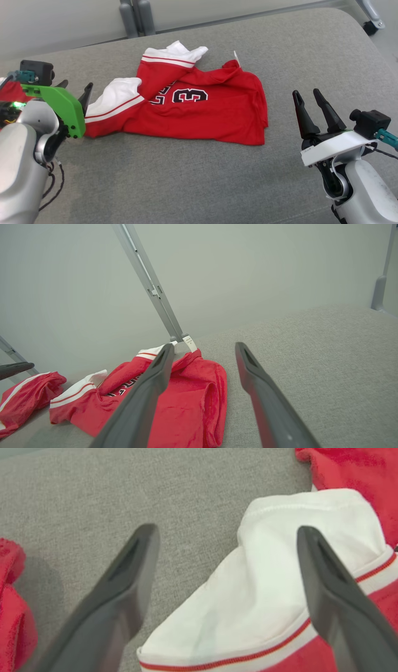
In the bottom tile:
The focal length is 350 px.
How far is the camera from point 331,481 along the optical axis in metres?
0.240

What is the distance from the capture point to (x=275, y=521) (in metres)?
0.205

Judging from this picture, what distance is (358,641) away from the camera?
0.230 feet

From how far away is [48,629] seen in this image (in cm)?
23.9

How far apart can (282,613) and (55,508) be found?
20.4 cm

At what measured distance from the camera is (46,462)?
0.318 m

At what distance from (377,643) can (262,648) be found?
112 mm

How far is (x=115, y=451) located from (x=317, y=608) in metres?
0.278

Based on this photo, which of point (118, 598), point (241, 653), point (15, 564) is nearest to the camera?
point (118, 598)

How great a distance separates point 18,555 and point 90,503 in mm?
90

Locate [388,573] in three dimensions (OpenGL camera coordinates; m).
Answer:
(0.102, -0.007, -0.181)

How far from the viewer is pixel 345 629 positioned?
0.074m

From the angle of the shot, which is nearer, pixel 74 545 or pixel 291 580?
pixel 291 580

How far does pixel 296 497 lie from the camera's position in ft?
0.703

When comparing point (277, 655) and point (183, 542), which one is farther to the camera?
point (183, 542)

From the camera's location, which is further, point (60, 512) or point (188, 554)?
point (60, 512)

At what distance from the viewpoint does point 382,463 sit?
0.773 ft

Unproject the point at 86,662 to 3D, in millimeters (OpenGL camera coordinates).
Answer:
(-22, -20, -70)

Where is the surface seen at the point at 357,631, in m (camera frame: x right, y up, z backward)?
(0.033, -0.015, -0.072)

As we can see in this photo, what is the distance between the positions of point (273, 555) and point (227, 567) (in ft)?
0.116

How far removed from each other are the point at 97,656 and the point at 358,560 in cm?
15.4

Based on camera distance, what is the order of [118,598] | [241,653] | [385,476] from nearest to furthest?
1. [118,598]
2. [241,653]
3. [385,476]

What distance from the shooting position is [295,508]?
0.678 ft
